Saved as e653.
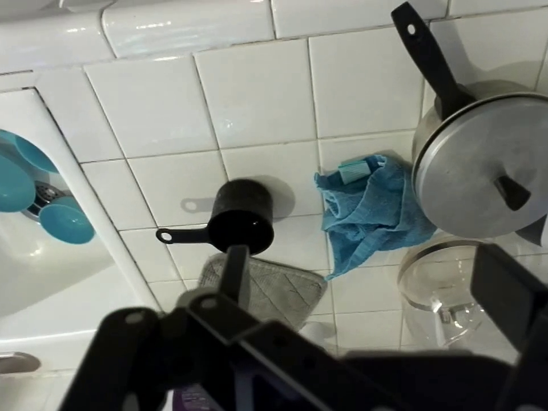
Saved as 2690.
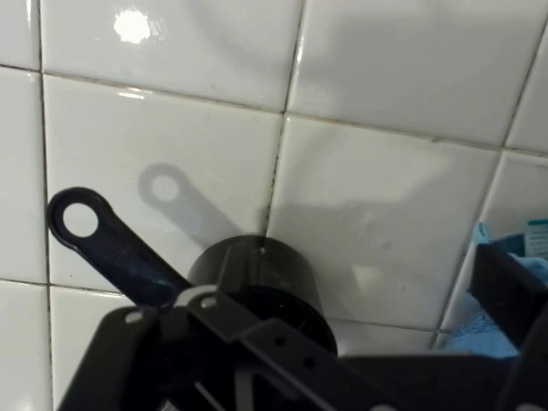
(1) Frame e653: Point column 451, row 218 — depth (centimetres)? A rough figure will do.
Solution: 43 centimeters
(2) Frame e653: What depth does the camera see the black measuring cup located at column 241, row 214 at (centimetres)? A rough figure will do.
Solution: 49 centimeters
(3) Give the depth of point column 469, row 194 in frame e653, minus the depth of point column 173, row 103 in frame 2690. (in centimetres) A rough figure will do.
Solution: 21 centimeters
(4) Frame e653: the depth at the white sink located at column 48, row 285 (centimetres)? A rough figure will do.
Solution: 86 centimeters
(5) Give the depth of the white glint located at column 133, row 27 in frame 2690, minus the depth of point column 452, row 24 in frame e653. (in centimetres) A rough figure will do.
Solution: -19 centimeters
